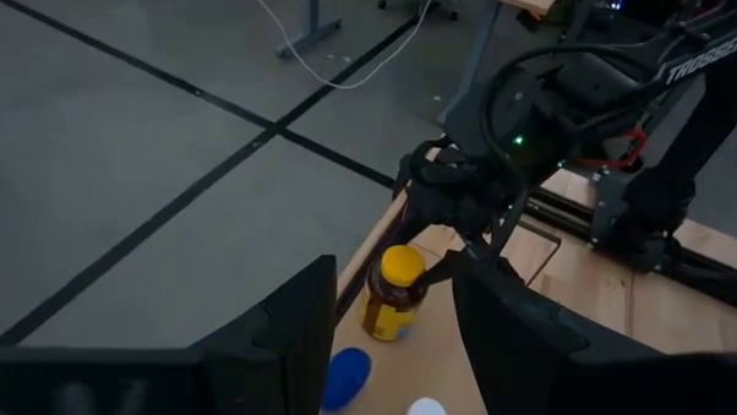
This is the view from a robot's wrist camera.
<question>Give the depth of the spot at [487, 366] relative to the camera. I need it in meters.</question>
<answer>0.086 meters</answer>
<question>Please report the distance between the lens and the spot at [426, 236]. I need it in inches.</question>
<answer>27.4 inches</answer>
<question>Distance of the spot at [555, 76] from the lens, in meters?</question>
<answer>0.346 meters</answer>
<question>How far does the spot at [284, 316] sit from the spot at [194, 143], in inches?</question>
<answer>84.9 inches</answer>
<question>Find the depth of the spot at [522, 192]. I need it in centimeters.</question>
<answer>35.4 centimeters</answer>
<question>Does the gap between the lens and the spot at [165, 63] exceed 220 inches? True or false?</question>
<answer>false</answer>
